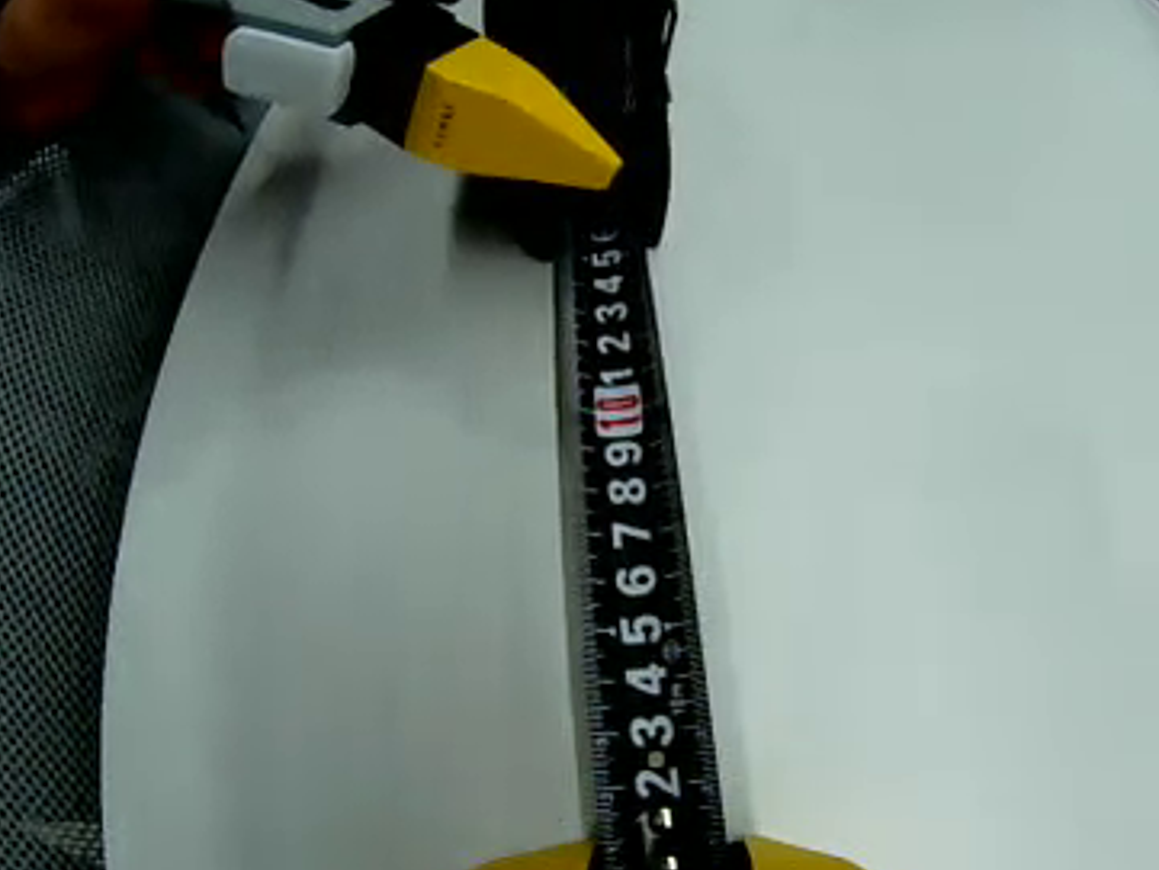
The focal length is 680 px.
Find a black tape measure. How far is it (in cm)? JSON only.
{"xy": [656, 810], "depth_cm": 10.8}
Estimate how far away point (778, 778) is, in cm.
13.0
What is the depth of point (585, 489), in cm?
12.9
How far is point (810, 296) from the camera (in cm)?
17.2
